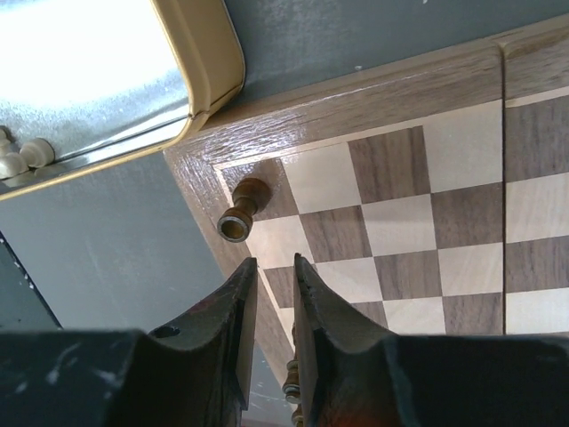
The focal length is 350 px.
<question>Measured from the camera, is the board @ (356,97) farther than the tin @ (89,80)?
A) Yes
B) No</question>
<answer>B</answer>
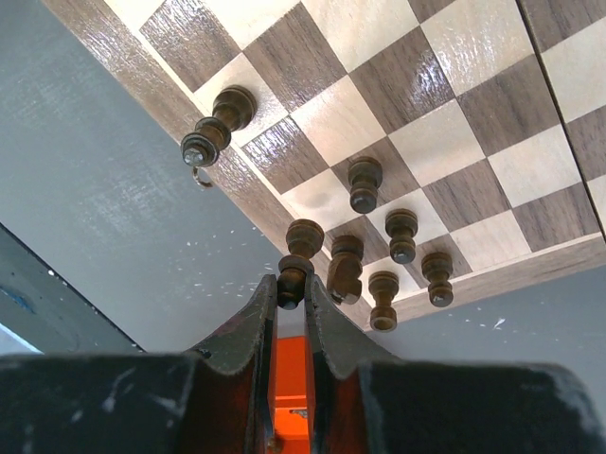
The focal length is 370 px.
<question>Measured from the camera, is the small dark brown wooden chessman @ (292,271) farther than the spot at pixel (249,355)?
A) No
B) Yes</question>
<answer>B</answer>
